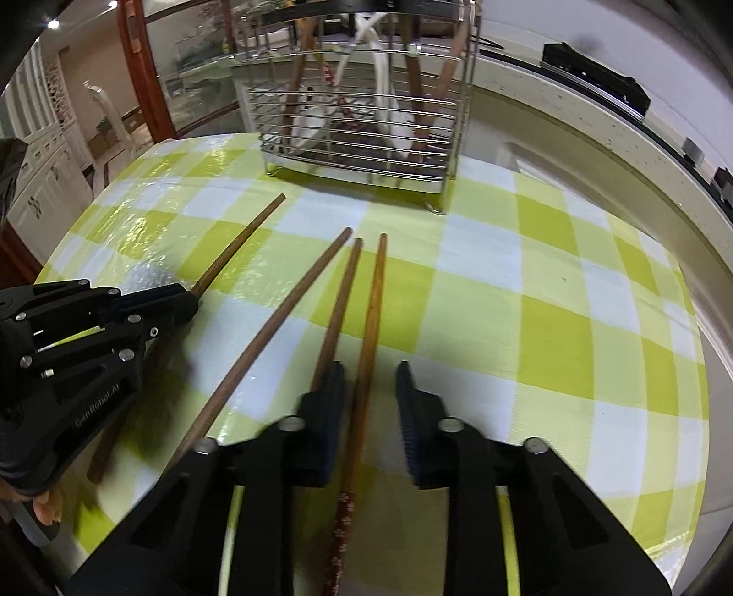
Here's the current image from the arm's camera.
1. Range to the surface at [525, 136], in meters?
0.273
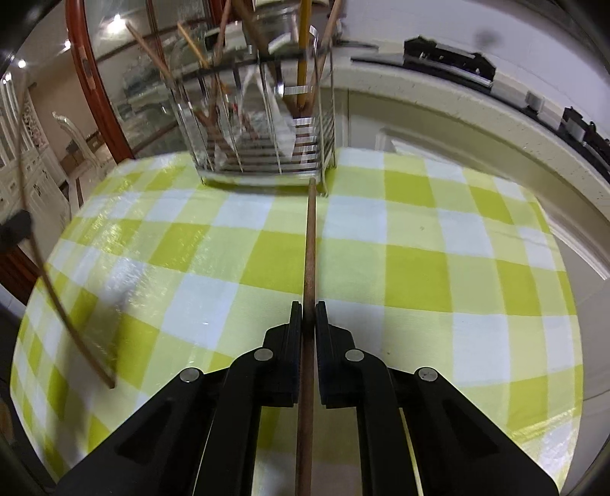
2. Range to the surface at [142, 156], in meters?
0.819
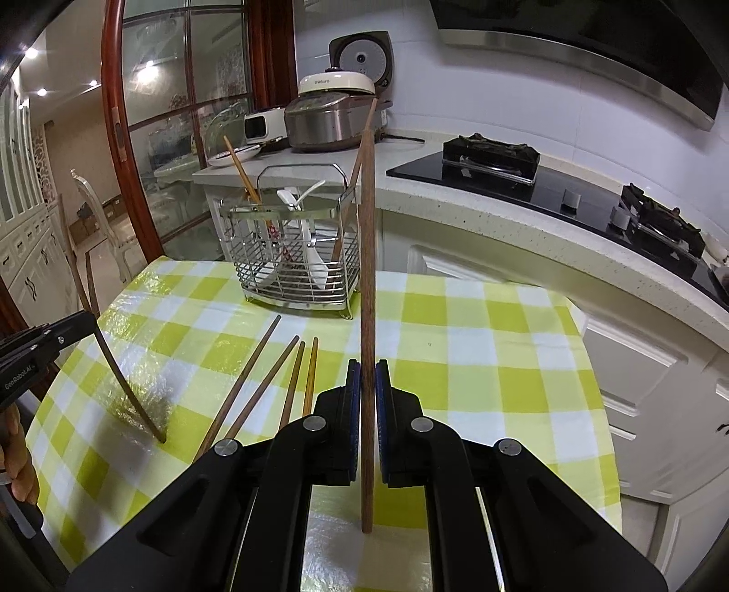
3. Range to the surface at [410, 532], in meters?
0.159
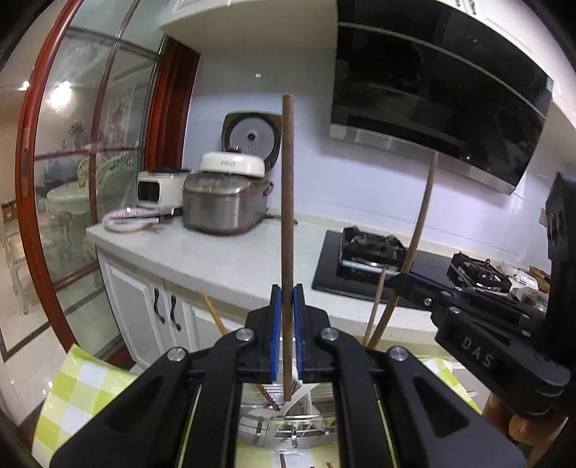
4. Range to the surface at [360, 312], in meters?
0.399
